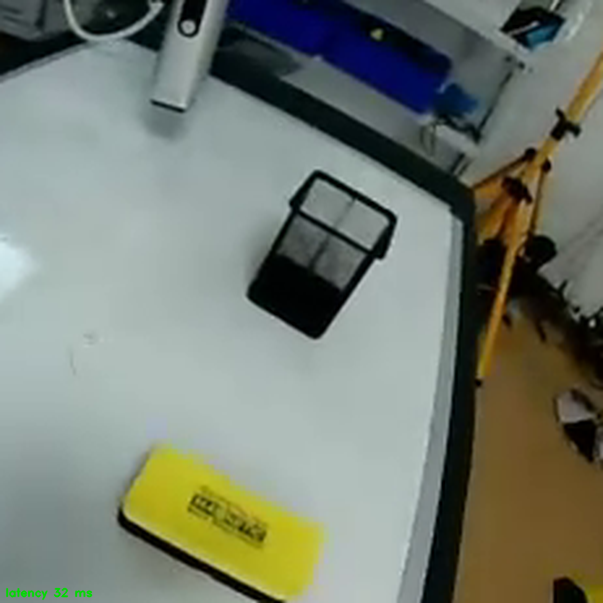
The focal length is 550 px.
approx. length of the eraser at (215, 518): 4.5 inches
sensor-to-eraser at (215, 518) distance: 11.5 inches
